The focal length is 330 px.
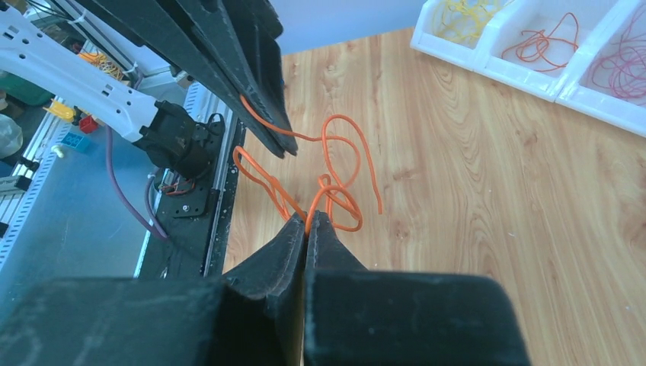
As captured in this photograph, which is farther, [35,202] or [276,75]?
[35,202]

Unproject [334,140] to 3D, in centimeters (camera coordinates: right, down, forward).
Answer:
(2.6, -6.9, 55.7)

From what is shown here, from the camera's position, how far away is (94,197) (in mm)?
661

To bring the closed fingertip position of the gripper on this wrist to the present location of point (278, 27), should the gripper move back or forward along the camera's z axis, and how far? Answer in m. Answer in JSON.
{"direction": "forward", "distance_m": 0.056}

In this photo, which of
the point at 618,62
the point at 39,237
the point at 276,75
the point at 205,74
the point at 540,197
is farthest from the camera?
the point at 39,237

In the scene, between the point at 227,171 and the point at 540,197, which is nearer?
the point at 540,197

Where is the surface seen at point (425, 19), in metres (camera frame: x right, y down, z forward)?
(0.175, -0.268, 0.538)

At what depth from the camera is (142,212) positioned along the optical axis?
23.78 inches

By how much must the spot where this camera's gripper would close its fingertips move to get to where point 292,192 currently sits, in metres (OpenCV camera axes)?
(-0.038, 0.001, 0.385)

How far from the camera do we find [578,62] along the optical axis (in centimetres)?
41.4

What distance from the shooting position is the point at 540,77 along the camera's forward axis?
1.474 ft

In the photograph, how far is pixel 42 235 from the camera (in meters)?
0.654

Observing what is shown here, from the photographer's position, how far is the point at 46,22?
0.704 meters

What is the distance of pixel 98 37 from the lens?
2.392 feet

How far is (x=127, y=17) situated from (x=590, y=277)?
1.591 feet

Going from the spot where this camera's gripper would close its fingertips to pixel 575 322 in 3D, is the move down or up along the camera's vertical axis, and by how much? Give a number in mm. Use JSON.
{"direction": "down", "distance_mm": 135}

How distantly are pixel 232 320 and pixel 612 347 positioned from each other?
0.451m

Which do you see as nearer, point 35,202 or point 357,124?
point 357,124

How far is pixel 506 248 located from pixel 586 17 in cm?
38.8

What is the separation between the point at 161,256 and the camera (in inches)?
21.44

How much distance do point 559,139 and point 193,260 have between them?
22.47 inches

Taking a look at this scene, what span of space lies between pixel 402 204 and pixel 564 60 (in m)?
0.334

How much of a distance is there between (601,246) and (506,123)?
0.198m

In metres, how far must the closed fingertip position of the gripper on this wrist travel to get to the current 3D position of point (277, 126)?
0.055

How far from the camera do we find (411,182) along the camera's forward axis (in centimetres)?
48.1

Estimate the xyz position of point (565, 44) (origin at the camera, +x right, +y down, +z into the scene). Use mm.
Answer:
(384, -213, 505)

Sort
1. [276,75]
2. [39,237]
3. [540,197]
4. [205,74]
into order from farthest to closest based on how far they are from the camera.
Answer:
[39,237], [540,197], [276,75], [205,74]
